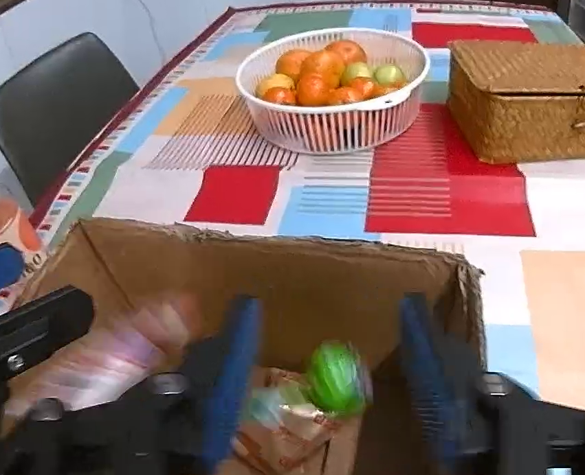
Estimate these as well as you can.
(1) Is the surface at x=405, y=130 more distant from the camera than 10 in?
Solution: Yes
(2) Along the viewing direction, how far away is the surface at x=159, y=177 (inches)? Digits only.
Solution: 20.5
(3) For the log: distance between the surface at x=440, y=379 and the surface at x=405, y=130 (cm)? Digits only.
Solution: 47.3
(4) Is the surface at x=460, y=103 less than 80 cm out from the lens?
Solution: Yes
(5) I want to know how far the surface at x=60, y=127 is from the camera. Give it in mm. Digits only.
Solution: 778
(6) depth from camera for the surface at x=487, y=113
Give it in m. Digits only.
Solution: 0.407
